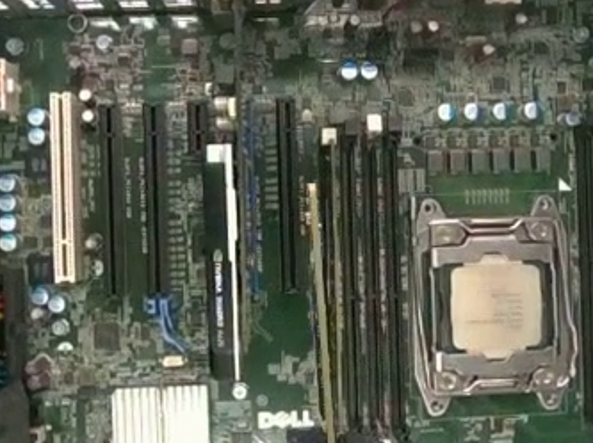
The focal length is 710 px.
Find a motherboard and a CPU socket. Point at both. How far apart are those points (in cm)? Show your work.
Motherboard: pixel (341, 217), depth: about 33.4 cm
CPU socket: pixel (492, 315), depth: about 33.1 cm
Gap across the image: about 8.4 cm
Depth gap = 33.4 - 33.1 = 0.3 cm
Distance = sqrt(gap across the image^2 + depth gap^2) = sqrt(8.4^2 + 0.3^2) = 8.4 cm
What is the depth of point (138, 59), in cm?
33.3
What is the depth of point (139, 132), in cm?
33.1
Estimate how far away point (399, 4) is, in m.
0.335
